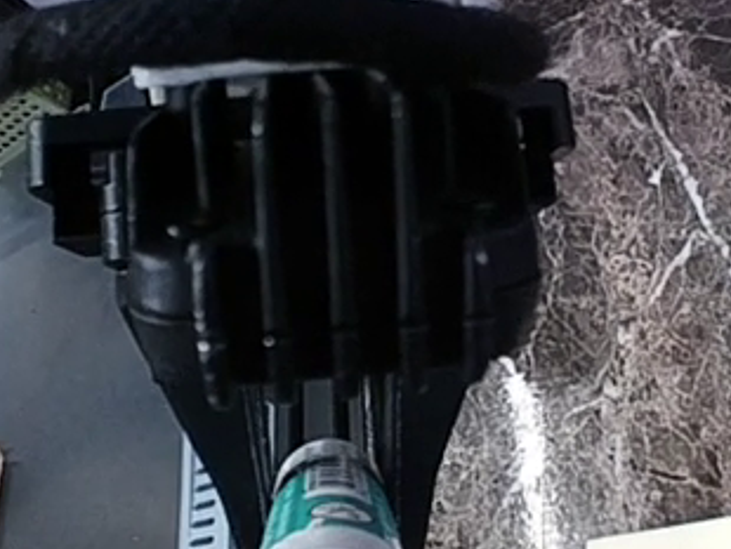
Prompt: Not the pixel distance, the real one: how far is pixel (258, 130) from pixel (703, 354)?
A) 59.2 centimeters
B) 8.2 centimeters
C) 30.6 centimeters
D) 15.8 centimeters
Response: C

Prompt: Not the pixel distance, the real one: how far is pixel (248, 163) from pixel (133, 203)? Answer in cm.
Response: 1.0 centimeters

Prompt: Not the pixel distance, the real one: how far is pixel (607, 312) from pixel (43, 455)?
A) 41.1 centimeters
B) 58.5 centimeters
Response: A

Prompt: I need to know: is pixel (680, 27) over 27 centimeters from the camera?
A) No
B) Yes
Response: B

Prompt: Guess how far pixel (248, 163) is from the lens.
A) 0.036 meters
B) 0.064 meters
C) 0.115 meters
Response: B

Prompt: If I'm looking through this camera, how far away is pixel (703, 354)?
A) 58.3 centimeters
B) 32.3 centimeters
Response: B

